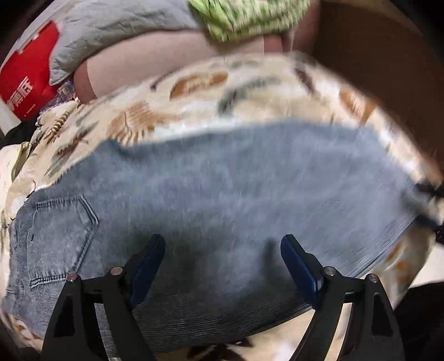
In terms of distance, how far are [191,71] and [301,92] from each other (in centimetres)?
29.8

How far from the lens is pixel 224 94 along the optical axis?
0.283 m

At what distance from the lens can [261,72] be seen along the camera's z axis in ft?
1.119

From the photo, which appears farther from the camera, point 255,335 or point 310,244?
point 310,244

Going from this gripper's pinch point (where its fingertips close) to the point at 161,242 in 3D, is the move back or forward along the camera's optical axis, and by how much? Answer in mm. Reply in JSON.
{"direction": "back", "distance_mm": 28}

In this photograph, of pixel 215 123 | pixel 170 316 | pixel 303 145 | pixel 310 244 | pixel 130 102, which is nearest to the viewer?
pixel 170 316

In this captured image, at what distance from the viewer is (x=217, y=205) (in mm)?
148

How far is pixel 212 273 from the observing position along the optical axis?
0.375ft

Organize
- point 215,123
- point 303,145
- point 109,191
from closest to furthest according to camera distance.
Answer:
point 109,191, point 303,145, point 215,123

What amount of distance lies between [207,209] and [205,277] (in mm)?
57

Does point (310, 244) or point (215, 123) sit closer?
point (310, 244)

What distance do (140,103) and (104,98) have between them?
0.724 ft

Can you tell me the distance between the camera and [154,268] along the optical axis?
3.44 inches

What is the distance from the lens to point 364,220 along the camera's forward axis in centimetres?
13.2

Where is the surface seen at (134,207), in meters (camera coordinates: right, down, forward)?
(-0.079, 0.015, 0.140)

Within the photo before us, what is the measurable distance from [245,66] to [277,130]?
34.4 centimetres

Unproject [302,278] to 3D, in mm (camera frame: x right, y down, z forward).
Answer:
(43, 47, 74)

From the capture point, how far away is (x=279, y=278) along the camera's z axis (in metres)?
0.112

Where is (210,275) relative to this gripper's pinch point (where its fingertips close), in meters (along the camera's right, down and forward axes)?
(-0.007, 0.027, -0.017)

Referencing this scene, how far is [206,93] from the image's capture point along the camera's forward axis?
290 mm

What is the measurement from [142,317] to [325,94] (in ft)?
1.548

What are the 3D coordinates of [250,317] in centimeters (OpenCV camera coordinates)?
(2.1, 9.1, 9.7)

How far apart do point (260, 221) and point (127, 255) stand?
11.7cm

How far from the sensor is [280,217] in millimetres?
145

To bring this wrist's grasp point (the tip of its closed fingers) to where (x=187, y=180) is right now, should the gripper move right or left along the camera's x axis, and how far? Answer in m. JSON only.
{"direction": "left", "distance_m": 0.031}

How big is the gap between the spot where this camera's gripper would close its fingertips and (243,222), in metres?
0.024

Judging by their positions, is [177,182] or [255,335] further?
[177,182]
